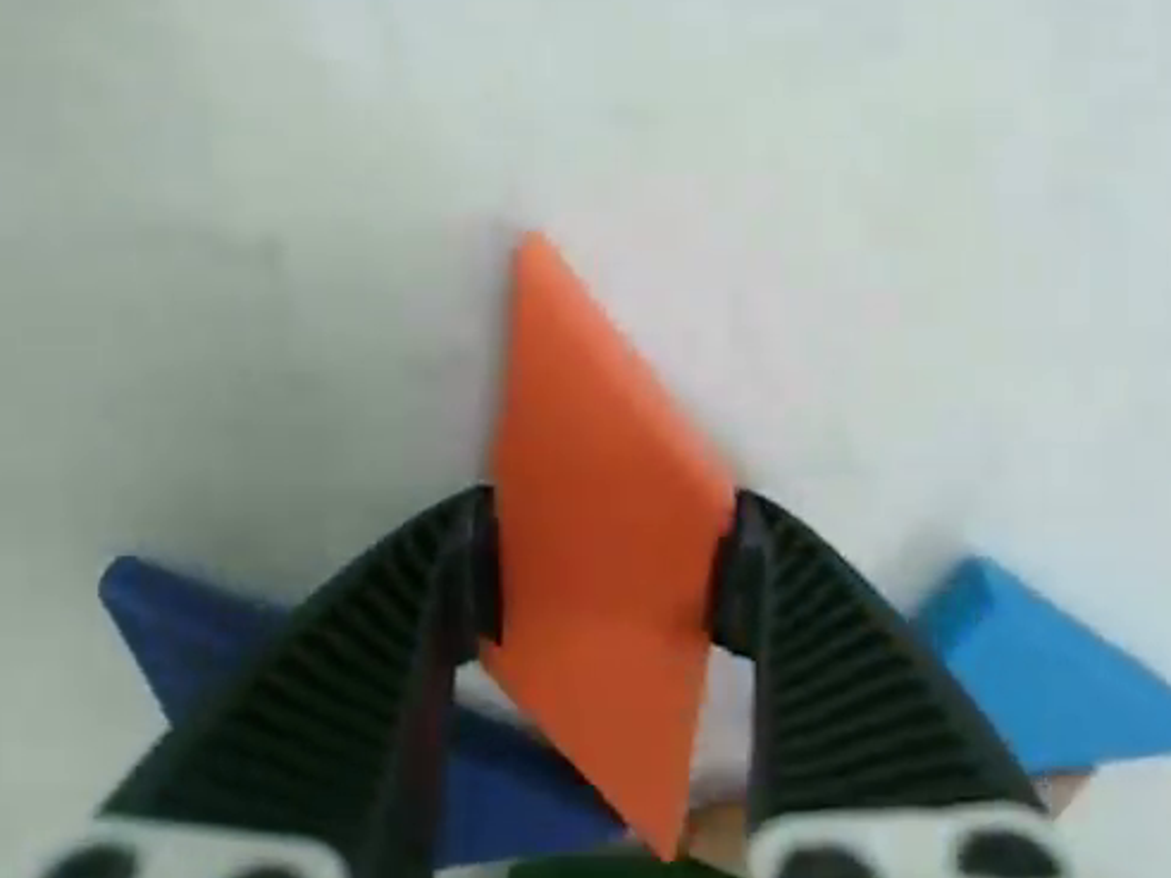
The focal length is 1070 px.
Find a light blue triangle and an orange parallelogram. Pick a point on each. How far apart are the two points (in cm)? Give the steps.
Light blue triangle: pixel (1062, 674), depth ≈ 11.8 cm
Orange parallelogram: pixel (595, 404), depth ≈ 11.2 cm
Gap across the image ≈ 5.9 cm
Depth gap = 11.8 - 11.2 = 0.6 cm
Straight-line distance = sqrt(gap across the image^2 + depth gap^2) = sqrt(5.9^2 + 0.6^2) = 5.9 cm
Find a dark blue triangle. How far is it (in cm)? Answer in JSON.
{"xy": [189, 628], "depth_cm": 11.6}
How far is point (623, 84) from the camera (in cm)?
10.4
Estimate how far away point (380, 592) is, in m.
0.104
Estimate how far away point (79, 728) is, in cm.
13.4
